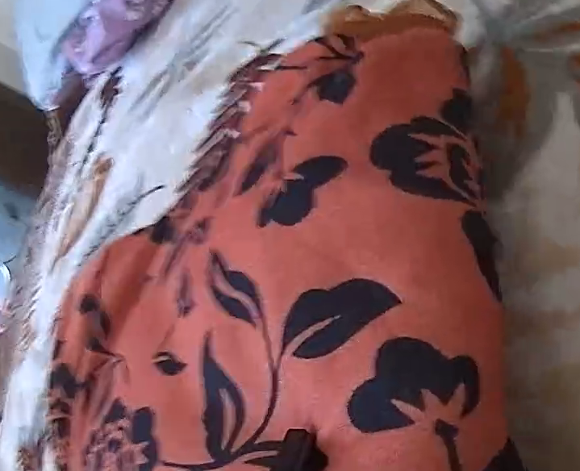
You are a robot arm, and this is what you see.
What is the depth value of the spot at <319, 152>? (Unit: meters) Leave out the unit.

0.137

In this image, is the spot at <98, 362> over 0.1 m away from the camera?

yes

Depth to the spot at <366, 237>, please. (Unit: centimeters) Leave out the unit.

11.7

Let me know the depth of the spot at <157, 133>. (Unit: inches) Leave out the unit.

16.3

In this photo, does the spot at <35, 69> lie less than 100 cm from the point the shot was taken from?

yes

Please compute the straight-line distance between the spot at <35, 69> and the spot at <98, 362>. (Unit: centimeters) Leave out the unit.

77.8

